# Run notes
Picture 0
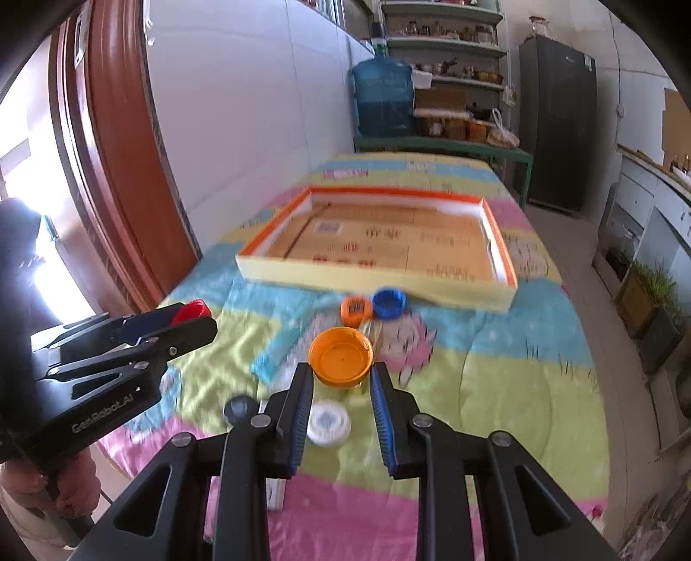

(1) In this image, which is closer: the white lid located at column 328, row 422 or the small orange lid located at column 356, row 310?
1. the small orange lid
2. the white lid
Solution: 2. the white lid
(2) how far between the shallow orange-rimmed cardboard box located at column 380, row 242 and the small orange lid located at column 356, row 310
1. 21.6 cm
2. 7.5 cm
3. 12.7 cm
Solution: 3. 12.7 cm
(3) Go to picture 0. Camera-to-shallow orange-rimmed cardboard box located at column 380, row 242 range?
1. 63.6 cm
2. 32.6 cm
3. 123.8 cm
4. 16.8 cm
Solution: 2. 32.6 cm
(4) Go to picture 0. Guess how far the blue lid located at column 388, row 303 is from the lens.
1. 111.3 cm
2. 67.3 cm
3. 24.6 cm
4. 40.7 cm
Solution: 3. 24.6 cm
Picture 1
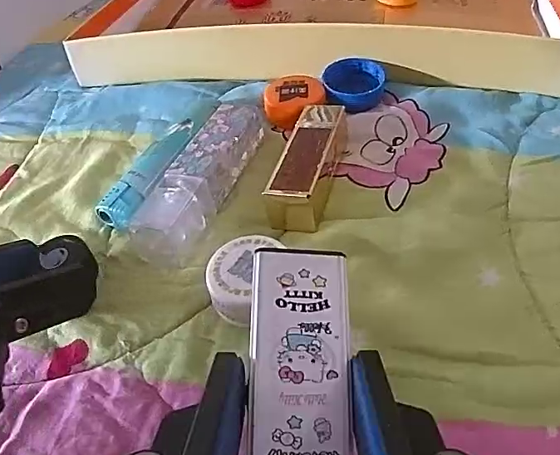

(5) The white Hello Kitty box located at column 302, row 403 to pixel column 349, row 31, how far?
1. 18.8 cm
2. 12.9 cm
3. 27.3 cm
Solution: 1. 18.8 cm
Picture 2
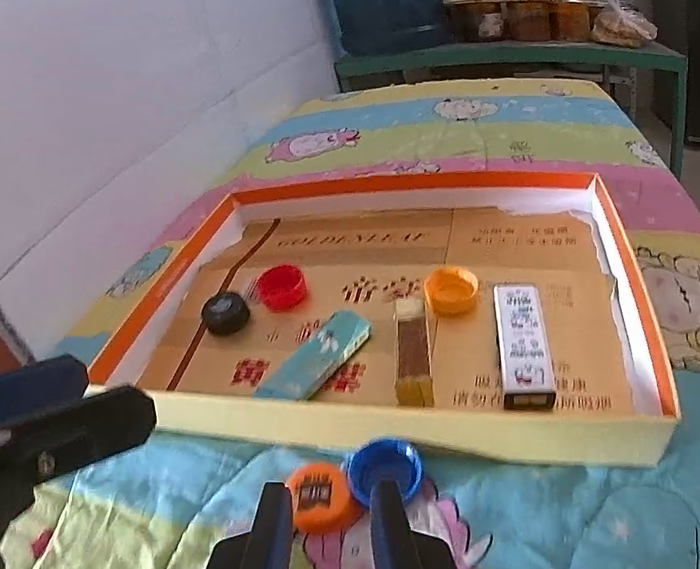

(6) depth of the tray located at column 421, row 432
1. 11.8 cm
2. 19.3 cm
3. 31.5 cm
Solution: 2. 19.3 cm
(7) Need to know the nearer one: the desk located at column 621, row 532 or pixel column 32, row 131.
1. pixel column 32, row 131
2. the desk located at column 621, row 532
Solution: 2. the desk located at column 621, row 532
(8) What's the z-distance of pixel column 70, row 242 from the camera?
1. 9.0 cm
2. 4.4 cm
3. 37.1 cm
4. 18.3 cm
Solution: 3. 37.1 cm
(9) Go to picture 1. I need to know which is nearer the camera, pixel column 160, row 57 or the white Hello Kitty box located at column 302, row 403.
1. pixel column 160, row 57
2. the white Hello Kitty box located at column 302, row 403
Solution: 2. the white Hello Kitty box located at column 302, row 403
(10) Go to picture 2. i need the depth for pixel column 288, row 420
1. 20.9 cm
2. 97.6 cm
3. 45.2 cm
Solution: 1. 20.9 cm
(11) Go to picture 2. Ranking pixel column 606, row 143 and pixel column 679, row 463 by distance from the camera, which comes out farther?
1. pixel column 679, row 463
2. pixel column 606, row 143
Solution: 2. pixel column 606, row 143
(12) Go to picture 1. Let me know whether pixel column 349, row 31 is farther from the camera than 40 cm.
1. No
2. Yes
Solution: 1. No
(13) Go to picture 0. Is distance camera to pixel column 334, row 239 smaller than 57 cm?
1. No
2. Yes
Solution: 2. Yes
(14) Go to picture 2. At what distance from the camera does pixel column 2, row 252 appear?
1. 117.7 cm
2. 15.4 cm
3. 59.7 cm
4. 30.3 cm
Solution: 4. 30.3 cm
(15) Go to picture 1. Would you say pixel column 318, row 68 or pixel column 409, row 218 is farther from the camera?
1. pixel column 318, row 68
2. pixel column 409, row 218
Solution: 1. pixel column 318, row 68
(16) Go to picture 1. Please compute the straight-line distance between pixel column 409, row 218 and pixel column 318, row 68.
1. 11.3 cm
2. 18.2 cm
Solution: 1. 11.3 cm
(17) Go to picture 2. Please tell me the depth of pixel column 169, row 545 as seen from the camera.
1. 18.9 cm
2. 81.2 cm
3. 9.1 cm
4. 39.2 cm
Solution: 1. 18.9 cm
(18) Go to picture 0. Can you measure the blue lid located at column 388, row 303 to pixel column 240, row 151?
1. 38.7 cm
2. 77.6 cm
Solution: 1. 38.7 cm
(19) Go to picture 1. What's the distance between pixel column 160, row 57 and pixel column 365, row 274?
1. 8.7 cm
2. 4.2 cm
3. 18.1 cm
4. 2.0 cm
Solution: 3. 18.1 cm
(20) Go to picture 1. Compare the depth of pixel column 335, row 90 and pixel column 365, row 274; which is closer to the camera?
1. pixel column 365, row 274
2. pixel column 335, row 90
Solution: 1. pixel column 365, row 274
